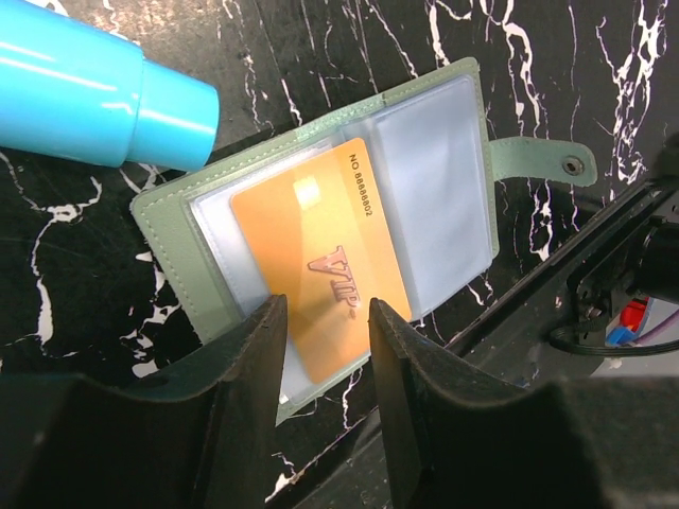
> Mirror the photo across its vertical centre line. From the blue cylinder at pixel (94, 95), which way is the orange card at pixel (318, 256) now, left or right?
Left
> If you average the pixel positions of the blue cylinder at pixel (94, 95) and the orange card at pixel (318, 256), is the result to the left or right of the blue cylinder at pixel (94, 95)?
Right
